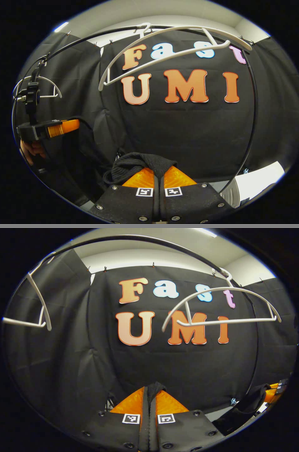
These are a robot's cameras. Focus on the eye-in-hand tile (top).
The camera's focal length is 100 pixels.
Question: Is the surface at 177,70 nearer the camera than the surface at 102,100, or is it the reverse?
Answer: the surface at 177,70

Question: distance from camera to the surface at 200,99? Round it.
Answer: 76cm

Question: Find the depth of the surface at 211,126. Round it.
Answer: 75cm

Question: Say the depth of the surface at 165,53. Round it.
Answer: 83cm

